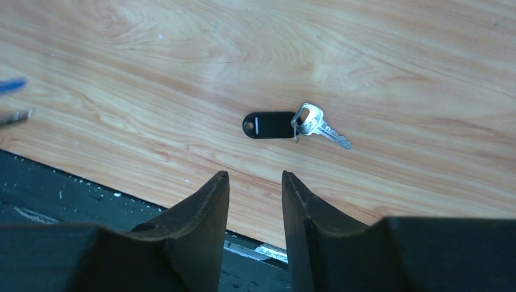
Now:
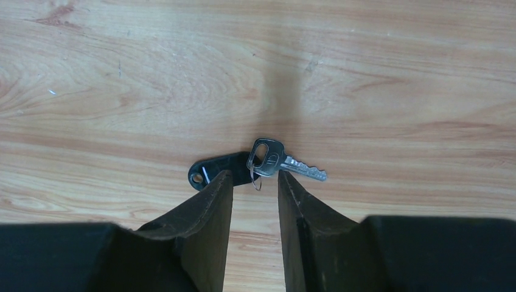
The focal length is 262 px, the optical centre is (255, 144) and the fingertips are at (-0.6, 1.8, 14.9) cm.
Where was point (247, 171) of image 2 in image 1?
[291, 127]
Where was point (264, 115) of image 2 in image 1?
[314, 85]
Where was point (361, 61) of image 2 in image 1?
[397, 58]
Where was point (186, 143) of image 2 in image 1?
[248, 96]
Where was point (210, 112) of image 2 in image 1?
[272, 75]
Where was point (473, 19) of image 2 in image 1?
[491, 41]
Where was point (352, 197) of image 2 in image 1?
[367, 169]
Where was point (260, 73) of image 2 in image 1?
[318, 52]
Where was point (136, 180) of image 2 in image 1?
[200, 118]
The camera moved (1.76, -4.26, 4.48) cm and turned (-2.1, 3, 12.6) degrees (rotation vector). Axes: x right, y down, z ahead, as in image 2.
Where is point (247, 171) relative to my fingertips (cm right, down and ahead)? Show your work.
Same point in image 1: (291, 127)
Lens distortion: small
Corrected for the turn = (291, 127) rotated by (2.1, -3, -12.6) degrees = (272, 112)
Shift in y = 112 - 171 = -59 px
Pixels from centre = 112 - 144 = -32 px
Depth = (focal length × move down - pixels from centre × move ahead) / shift = (262 × (-4.26) - (-32) × 4.48) / (-59) = (-1116.12 - (-143.36)) / (-59) = -972.76 / (-59) = 16.5 cm
Right of the camera = (x - centre x) × depth / focal length = (247 - 255) × 16.5 / 262 = -0.5 cm
Down from the camera = (y - centre y) × depth / focal length = (171 - 144) × 16.5 / 262 = 1.7 cm
From the fingertips = (right, down, depth) - fingertips = (-0.5, 1.7, 16.5) - (-0.6, 1.8, 14.9) = (0.1, -0.1, 1.6) cm
If I closed now, would that point be between the fingertips? maybe
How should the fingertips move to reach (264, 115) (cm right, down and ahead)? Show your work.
Same point in image 1: (314, 85)
Lens distortion: small
Corrected for the turn = (314, 85) rotated by (2.1, -3, -12.6) degrees = (285, 65)
Shift in y = 65 - 115 = -50 px
Pixels from centre = 65 - 144 = -79 px
Depth = (focal length × move down - pixels from centre × move ahead) / shift = (262 × (-4.26) - (-79) × 4.48) / (-50) = (-1116.12 - (-353.92)) / (-50) = -762.2 / (-50) = 15.2 cm
Right of the camera = (x - centre x) × depth / focal length = (264 - 255) × 15.2 / 262 = 0.5 cm
Down from the camera = (y - centre y) × depth / focal length = (115 - 144) × 15.2 / 262 = -1.7 cm
From the fingertips = (right, down, depth) - fingertips = (0.5, -1.7, 15.2) - (-0.6, 1.8, 14.9) = (1.1, -3.5, 0.3) cm
If I closed now, would that point be between the fingertips? no
